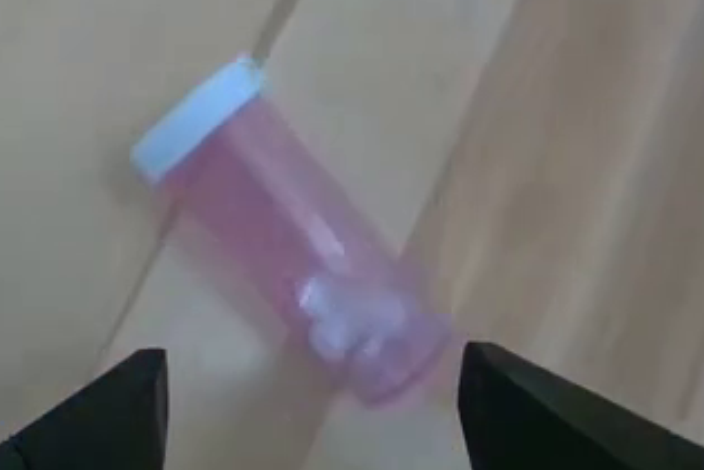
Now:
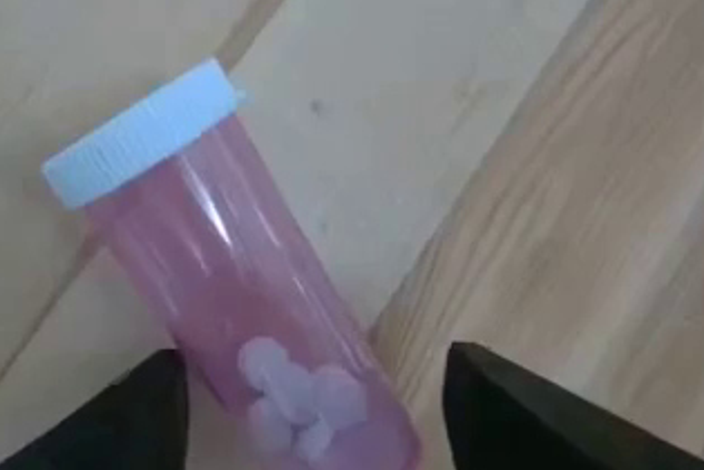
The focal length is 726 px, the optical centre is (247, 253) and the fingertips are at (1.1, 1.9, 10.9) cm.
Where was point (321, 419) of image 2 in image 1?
[371, 330]
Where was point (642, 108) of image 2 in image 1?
[582, 70]
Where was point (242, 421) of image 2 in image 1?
[307, 340]
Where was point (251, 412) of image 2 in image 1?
[313, 334]
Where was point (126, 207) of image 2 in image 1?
[194, 176]
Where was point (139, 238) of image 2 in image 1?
[208, 201]
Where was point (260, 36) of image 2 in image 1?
[280, 37]
